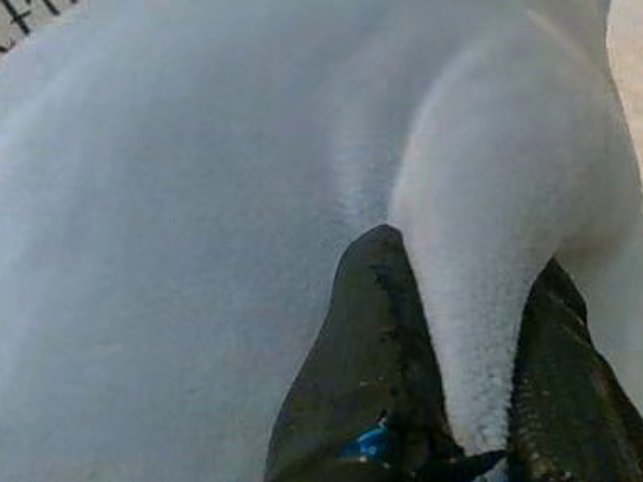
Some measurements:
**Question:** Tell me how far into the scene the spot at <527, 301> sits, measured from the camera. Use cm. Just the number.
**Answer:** 7.0

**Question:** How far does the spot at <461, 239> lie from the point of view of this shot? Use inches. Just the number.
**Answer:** 2.9

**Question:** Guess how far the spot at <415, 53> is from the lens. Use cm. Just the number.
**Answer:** 12.0

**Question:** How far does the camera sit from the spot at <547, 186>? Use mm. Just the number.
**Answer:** 80

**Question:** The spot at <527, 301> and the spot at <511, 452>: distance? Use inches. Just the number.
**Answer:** 0.7

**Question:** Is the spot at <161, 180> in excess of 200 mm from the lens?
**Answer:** no

